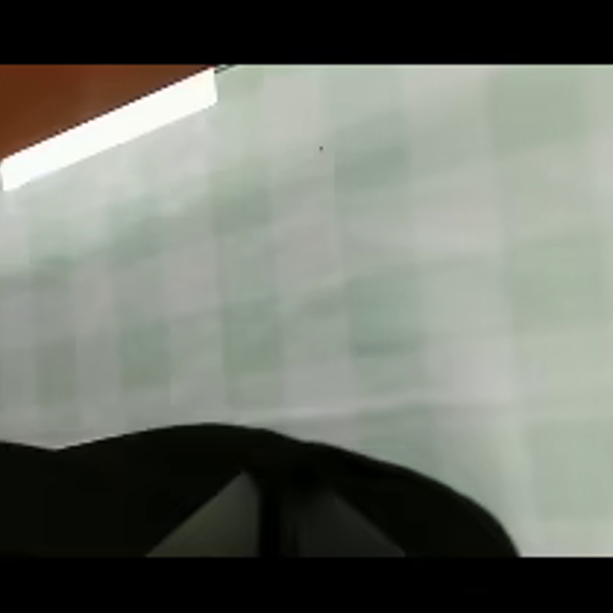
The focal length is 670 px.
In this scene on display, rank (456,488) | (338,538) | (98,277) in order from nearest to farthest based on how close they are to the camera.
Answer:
(338,538)
(456,488)
(98,277)

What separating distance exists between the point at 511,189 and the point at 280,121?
0.440ft

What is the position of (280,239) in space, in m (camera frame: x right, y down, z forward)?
(-0.015, -0.037, 0.373)

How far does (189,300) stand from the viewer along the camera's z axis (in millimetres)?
401

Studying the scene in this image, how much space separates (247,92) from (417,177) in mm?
119

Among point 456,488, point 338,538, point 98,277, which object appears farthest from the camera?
point 98,277

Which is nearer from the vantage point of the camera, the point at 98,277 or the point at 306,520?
the point at 306,520

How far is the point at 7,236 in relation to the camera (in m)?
0.489

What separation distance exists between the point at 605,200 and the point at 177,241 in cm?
23.4

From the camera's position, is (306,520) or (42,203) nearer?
(306,520)

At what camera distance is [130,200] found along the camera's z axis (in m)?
0.430

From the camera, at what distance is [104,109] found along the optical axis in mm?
444

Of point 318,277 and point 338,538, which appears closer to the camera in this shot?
point 338,538

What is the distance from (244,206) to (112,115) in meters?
0.127

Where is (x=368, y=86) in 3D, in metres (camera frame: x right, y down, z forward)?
(0.031, -0.112, 0.354)

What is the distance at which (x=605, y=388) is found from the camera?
0.287 m

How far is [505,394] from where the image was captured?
12.09 inches

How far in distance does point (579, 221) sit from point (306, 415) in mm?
160

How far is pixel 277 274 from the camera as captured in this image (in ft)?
1.221

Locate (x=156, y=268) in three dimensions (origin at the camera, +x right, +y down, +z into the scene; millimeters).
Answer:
(-93, -24, 416)

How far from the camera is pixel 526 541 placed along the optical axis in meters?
0.295

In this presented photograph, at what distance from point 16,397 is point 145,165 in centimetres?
19.1

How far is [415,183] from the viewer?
338 mm
